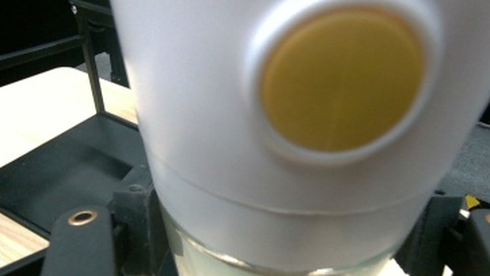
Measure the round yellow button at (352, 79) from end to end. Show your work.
True size ≈ 2.3 cm
Endpoints: (261, 79), (422, 79)
Size in pixels = 422 − 261 = 161 px
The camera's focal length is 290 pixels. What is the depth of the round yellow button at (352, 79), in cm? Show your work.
Depth = focal length × true size / size in pixels = 290 × 2.3 / 161 = 4.1 cm
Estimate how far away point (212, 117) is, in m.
0.046
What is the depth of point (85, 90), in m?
0.494
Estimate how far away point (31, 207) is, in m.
0.294
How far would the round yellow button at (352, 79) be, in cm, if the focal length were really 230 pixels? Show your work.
Depth = focal length × true size / size in pixels = 230 × 2.3 / 161 = 3.3 cm
